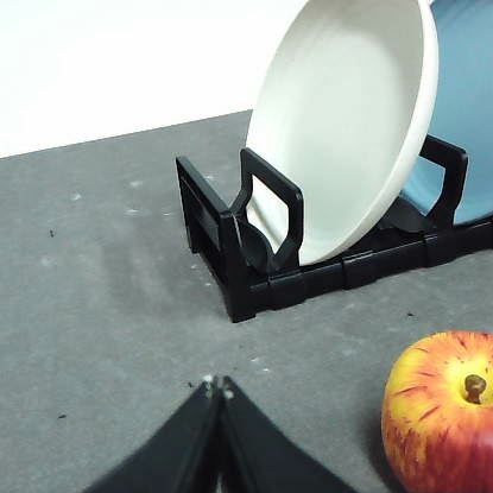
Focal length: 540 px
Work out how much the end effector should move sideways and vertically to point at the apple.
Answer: 0.094 m right and 0.038 m down should do it.
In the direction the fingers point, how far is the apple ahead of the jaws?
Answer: Close to 0.050 m.
